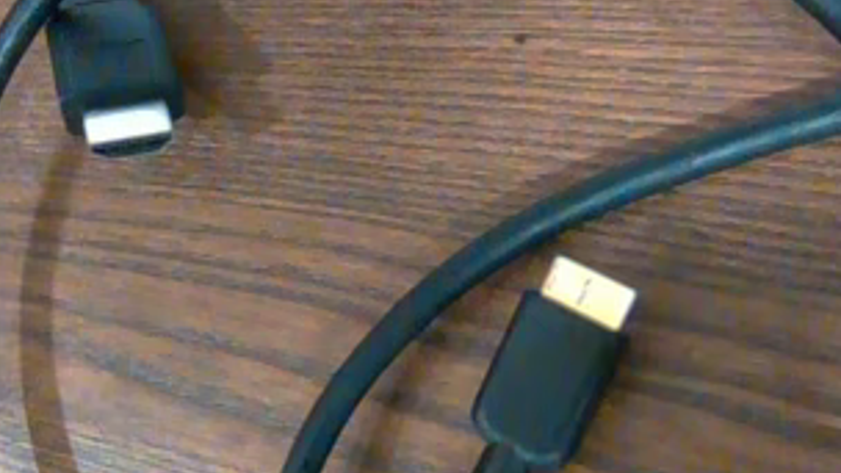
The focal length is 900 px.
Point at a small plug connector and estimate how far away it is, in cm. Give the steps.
Pixel: (120, 95)
Edge pixels: (56, 78), (167, 43)
Apparent size = sqrt((167 - 56)**2 + (78 - 43)**2) = 116 px
Actual size ~ 2.0 cm
Distance = focal length * actual size / apparent size = 900 * 2.0 / 116 = 15.5 cm
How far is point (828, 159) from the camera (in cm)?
12.6
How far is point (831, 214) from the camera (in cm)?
12.4
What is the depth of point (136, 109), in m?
0.154
